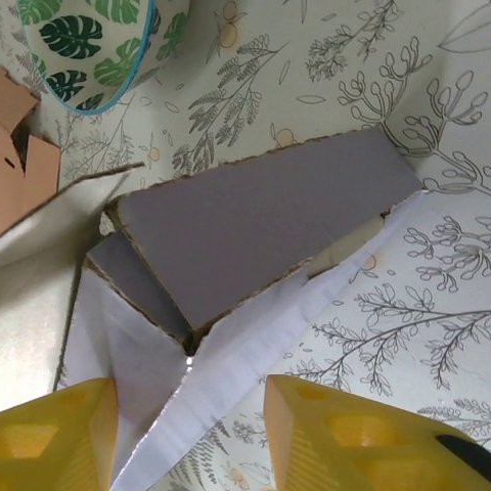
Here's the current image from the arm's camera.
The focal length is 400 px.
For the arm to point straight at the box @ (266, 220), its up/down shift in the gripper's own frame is 4 centimetres up.
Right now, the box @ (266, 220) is 5 centimetres from the gripper tips.
